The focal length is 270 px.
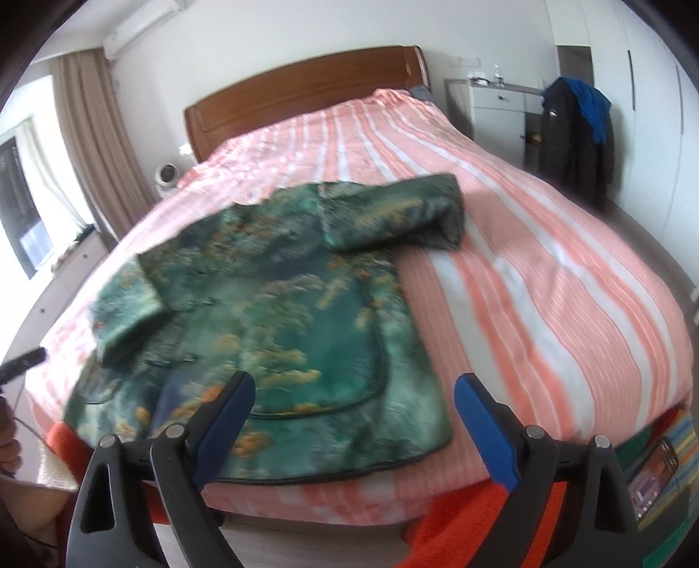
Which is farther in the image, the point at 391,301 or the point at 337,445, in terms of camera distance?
the point at 391,301

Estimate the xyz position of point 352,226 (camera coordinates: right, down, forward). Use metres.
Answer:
(0.007, -0.096, 0.353)

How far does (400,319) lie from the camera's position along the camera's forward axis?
250 millimetres

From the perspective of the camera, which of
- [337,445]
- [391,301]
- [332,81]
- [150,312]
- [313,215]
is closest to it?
[337,445]

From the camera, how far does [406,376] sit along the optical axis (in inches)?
8.22

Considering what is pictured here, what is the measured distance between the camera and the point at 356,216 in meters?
0.369

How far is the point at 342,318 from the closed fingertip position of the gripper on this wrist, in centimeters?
14.3

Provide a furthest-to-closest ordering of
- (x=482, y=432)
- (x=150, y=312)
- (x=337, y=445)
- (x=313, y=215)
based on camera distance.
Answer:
(x=313, y=215)
(x=150, y=312)
(x=337, y=445)
(x=482, y=432)

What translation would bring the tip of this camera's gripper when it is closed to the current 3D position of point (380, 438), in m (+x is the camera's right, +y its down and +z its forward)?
(0.023, 0.065, 0.053)

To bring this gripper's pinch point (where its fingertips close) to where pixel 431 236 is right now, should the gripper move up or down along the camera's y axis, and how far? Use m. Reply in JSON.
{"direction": "up", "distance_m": 0.123}

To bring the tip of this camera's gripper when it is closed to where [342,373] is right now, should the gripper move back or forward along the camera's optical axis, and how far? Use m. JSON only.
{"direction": "forward", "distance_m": 0.100}

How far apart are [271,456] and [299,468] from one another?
0.089 ft

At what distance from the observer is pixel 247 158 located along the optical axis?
4.619 feet

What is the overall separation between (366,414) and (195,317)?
0.272m

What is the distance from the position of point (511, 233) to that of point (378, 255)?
0.733ft

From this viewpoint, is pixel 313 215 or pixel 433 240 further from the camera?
pixel 313 215

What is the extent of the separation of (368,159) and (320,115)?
3.592 feet

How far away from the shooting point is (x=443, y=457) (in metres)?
0.171

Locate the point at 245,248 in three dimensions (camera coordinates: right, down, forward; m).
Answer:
(-0.181, -0.091, 0.457)

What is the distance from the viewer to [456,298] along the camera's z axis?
0.957 feet

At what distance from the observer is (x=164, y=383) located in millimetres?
261

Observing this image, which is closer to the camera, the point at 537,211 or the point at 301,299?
the point at 301,299

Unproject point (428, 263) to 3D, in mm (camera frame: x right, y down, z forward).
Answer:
(106, -48, 346)

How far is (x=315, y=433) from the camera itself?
19.6 cm

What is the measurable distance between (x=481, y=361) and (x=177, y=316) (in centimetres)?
40.0

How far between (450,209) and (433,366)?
20.6 centimetres

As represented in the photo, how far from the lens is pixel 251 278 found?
0.371 metres
